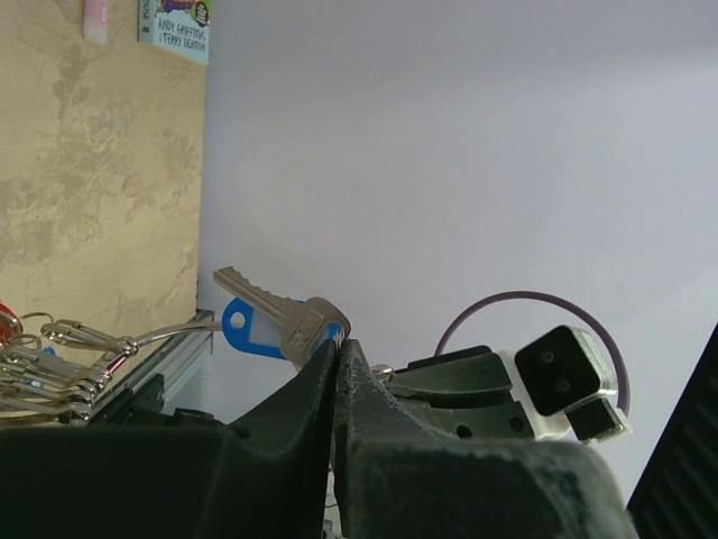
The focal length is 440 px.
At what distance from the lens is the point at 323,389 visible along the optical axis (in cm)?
9.6

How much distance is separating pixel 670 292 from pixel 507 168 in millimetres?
362

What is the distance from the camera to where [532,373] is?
25.9 centimetres

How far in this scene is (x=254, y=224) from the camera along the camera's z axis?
0.80 m

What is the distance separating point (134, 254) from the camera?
0.58 m

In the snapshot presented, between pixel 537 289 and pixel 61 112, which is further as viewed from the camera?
pixel 537 289

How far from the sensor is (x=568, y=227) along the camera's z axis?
0.74 m

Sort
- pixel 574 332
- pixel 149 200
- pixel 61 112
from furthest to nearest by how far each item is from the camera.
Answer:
pixel 149 200
pixel 61 112
pixel 574 332

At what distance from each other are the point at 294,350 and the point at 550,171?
67.2 centimetres

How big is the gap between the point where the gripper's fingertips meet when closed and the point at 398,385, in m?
0.06

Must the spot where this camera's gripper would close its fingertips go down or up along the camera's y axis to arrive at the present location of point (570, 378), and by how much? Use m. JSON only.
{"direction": "down", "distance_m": 0.034}

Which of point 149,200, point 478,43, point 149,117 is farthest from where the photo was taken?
point 478,43

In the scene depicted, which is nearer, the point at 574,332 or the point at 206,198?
the point at 574,332

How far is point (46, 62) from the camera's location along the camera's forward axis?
1.270 ft

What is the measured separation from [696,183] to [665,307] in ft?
0.70

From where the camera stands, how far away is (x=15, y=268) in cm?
39.7

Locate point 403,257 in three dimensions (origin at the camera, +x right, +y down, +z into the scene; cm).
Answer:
(7.0, -2.8, 79.0)

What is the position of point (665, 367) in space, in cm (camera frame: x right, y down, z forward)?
(55.6, 17.4, 79.6)

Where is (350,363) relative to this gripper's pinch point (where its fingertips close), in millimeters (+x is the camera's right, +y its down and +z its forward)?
(4, -1, -34)

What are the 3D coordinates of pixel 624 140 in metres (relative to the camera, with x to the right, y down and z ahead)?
(0.412, -0.210, 0.685)

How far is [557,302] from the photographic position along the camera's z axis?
2.564 feet

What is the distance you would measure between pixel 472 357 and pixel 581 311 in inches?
24.96

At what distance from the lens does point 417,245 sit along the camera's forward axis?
2.556 feet

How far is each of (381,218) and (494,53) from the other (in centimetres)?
31.4

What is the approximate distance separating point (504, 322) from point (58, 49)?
0.74 meters

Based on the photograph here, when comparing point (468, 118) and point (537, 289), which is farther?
point (537, 289)

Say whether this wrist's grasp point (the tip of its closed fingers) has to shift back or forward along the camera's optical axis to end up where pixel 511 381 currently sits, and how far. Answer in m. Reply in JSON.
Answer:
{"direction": "forward", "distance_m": 0.086}
